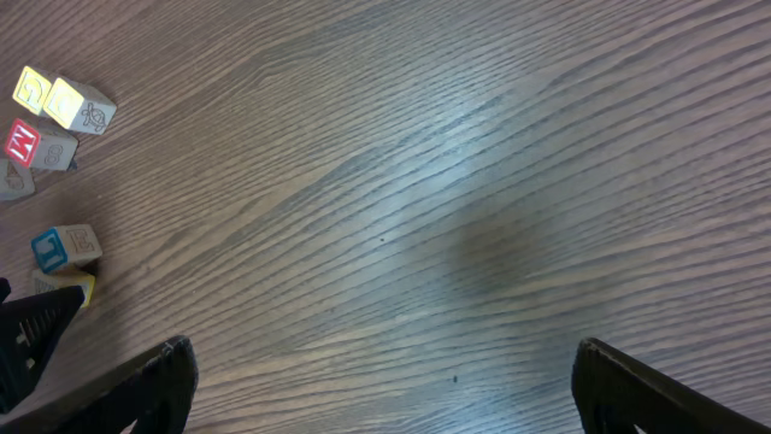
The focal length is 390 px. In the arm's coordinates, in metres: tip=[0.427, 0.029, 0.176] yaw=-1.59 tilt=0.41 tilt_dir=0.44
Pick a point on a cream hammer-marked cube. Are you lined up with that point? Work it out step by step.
Cream hammer-marked cube: at (70, 277)
Going straight down, the gripper lands at: (432, 250)
Error right in the image ≈ -0.294 m
Error up in the image ≈ -0.032 m
Image right, in the arm's axes = (cos(yaw), sin(yaw)) = (cos(-1.59), sin(-1.59)) = (-0.019, -1.000)
Image up, in the arm's axes = (-sin(yaw), cos(yaw)) = (1.000, -0.019)
Move = error right × image right + error up × image up = -0.294 × (-0.019, -1.000) + (-0.032) × (1.000, -0.019) = (-0.026, 0.295) m
Goal = tip + move = (0.427, 0.029) + (-0.026, 0.295) = (0.401, 0.324) m
Length of the move = √((-0.026)² + 0.295²) = 0.296 m
Lined up (within 0.02 m)? 0.296 ≥ 0.02, so no
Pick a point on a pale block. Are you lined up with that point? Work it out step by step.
Pale block: at (41, 146)
Going straight down, the gripper lands at: (432, 250)
Error right in the image ≈ -0.309 m
Error up in the image ≈ 0.075 m
Image right, in the arm's axes = (cos(yaw), sin(yaw)) = (cos(-1.59), sin(-1.59)) = (-0.019, -1.000)
Image up, in the arm's axes = (-sin(yaw), cos(yaw)) = (1.000, -0.019)
Move = error right × image right + error up × image up = -0.309 × (-0.019, -1.000) + 0.075 × (1.000, -0.019) = (0.081, 0.308) m
Goal = tip + move = (0.427, 0.029) + (0.081, 0.308) = (0.508, 0.337) m
Length of the move = √(0.081² + 0.308²) = 0.318 m
Lined up (within 0.02 m)? 0.318 ≥ 0.02, so no
